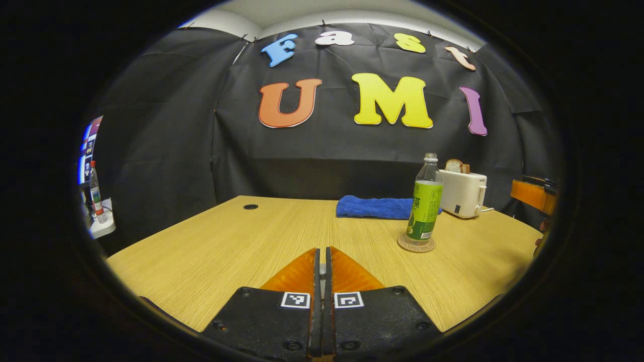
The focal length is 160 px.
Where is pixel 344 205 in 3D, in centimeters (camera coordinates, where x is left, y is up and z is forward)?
(-7.3, -7.4, 51.4)

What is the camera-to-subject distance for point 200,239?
10.41 inches

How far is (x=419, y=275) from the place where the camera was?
17.9 cm

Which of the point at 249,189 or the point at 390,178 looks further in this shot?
the point at 249,189

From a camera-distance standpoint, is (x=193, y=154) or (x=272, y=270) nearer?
(x=272, y=270)

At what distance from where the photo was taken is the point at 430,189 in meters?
0.241

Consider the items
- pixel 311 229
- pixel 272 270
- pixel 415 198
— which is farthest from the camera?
pixel 311 229

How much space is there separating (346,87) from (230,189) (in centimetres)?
79.1

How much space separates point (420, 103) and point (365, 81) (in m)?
0.262

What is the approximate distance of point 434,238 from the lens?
0.284 meters

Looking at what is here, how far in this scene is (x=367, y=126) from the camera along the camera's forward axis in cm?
57.8

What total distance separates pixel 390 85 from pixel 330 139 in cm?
39.3

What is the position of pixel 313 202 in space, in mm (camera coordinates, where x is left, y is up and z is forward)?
(34, -76, 629)

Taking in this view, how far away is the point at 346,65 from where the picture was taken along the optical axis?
1.830 ft

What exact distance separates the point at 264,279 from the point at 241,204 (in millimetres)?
445

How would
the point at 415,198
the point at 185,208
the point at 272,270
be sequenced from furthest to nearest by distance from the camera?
the point at 185,208, the point at 415,198, the point at 272,270

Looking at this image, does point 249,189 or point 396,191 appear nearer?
point 396,191

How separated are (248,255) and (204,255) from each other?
91 millimetres

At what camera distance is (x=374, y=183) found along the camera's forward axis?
1.983 feet

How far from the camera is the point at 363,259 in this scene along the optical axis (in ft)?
0.817

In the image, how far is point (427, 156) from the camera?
0.251 metres

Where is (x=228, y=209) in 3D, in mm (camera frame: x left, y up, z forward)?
(327, -97, 486)

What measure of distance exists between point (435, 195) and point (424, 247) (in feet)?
0.394
